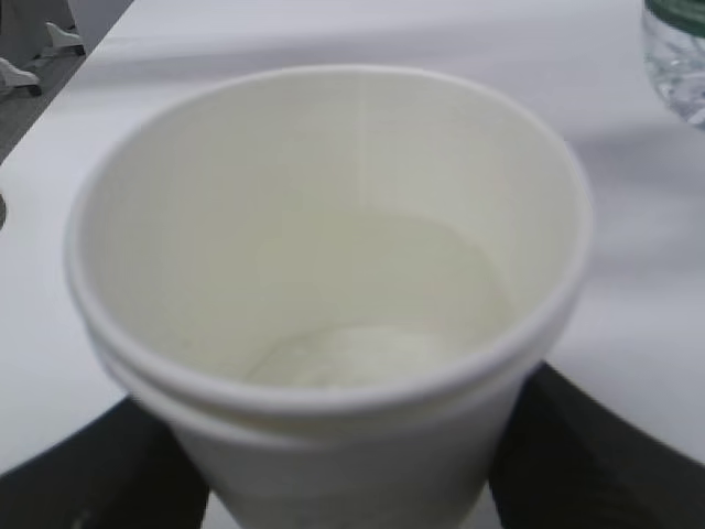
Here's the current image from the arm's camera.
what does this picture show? a close-up of a white paper cup on a white surface, with dark gripper fingers at the bottom and part of a clear bottle off to the side.
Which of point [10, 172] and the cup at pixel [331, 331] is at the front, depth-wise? The cup at pixel [331, 331].
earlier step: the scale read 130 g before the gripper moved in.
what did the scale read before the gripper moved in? 130 g
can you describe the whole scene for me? a white cup fills most of the view, seen from above at an angle so you can look inside it. it's over a white surface, with dark, blurry gripper fingers on either side of its lower part. at the top right there's part of a clear bottle with a green cap or band, and a bit of grey floor shows at the top left.
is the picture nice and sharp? no, it's a bit soft and blurry
